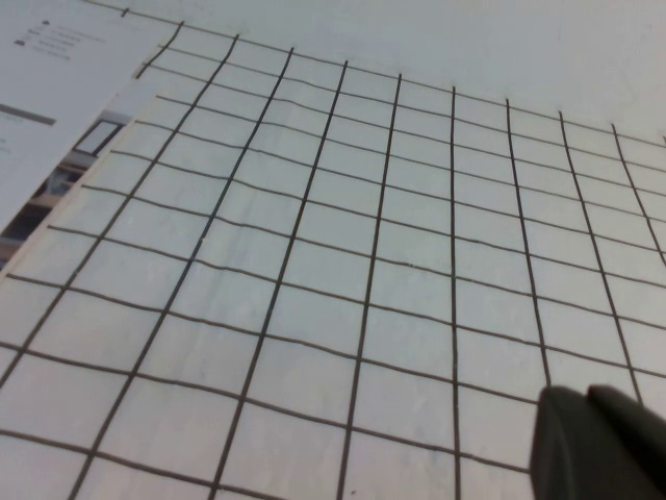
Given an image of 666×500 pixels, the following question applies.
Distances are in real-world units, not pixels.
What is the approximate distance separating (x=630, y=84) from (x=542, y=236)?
20.8cm

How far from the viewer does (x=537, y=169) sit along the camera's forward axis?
0.484 m

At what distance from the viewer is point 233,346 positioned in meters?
0.299

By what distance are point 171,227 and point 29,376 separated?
0.383ft

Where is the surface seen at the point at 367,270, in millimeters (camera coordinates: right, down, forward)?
(21, 4, 359)

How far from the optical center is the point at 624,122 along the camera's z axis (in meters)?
0.558

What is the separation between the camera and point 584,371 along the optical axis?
0.335 metres

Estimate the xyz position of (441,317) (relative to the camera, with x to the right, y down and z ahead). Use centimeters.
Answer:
(6.0, 2.9, 34.3)

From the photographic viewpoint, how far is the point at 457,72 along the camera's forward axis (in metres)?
0.550

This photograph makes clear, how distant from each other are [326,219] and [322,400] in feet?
0.439

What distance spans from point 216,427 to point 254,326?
2.34 inches

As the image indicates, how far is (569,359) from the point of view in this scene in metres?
0.339

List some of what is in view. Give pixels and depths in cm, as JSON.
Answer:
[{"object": "grid cloth", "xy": [343, 271], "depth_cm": 35.4}]

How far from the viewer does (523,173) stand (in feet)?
1.563

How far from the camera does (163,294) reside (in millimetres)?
314

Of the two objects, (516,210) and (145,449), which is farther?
(516,210)

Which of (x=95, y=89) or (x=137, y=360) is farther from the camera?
(x=95, y=89)

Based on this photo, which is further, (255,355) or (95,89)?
(95,89)
